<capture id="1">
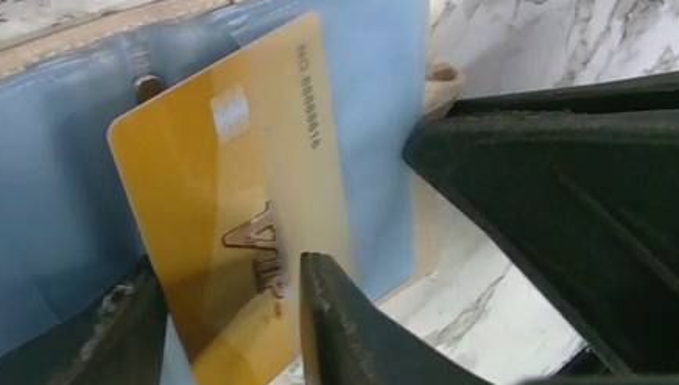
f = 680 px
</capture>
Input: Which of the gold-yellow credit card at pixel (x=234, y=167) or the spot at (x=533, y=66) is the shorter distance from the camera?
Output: The gold-yellow credit card at pixel (x=234, y=167).
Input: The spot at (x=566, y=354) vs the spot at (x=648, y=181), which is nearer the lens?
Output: The spot at (x=648, y=181).
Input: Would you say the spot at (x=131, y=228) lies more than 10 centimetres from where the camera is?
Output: Yes.
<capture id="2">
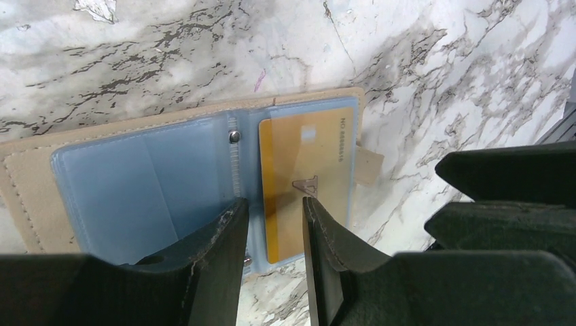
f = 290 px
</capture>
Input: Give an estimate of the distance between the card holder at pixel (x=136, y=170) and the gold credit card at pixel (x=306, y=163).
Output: 8.0 centimetres.
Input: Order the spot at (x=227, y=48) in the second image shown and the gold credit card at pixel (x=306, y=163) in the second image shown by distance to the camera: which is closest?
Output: The spot at (x=227, y=48) in the second image shown.
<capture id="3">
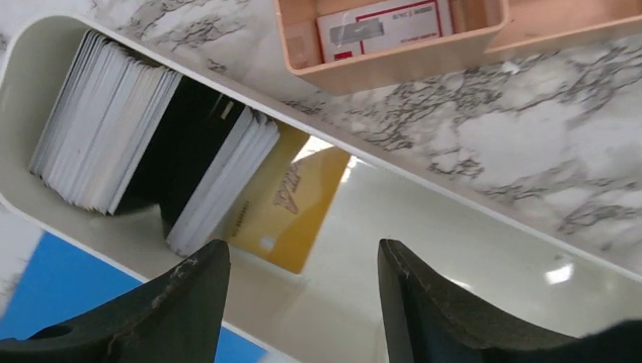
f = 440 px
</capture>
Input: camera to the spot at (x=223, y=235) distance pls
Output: 27.4 centimetres.
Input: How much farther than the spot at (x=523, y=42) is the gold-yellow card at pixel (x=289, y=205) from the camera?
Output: 6.9 centimetres.
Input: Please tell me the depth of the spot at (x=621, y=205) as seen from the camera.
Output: 23.1 centimetres.
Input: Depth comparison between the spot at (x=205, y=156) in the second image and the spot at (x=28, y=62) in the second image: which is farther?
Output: The spot at (x=205, y=156) in the second image.
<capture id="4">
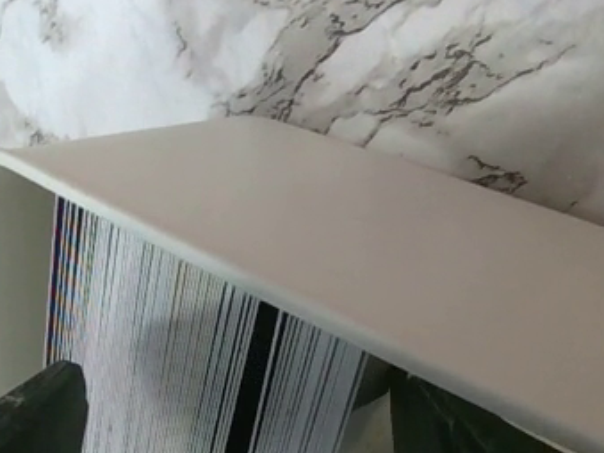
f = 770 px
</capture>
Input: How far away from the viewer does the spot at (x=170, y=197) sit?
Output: 12.9 centimetres.
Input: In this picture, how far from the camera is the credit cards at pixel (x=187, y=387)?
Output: 15.0 centimetres.
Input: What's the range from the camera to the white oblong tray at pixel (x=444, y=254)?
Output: 12.6 centimetres.
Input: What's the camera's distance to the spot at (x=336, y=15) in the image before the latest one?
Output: 23.7 centimetres.
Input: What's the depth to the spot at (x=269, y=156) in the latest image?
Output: 16.0 centimetres.
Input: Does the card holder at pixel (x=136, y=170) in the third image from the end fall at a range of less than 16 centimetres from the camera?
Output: Yes.
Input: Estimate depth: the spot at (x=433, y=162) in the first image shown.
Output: 17.3 centimetres.
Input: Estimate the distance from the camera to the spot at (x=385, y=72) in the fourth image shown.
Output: 17.5 centimetres.
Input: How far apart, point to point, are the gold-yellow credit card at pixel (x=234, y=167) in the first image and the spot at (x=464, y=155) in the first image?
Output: 5.9 centimetres.
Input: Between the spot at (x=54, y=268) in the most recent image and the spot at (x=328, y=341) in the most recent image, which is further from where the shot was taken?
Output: The spot at (x=54, y=268) in the most recent image.
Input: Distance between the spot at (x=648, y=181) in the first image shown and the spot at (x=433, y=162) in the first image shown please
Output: 4.8 centimetres.
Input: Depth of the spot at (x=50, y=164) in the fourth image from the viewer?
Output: 13.3 centimetres.
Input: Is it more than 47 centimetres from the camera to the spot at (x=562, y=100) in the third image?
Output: No.
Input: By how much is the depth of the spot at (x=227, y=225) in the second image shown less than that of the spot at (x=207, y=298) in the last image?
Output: 4.1 centimetres.
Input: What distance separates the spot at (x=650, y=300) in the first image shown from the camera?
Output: 15.6 centimetres.
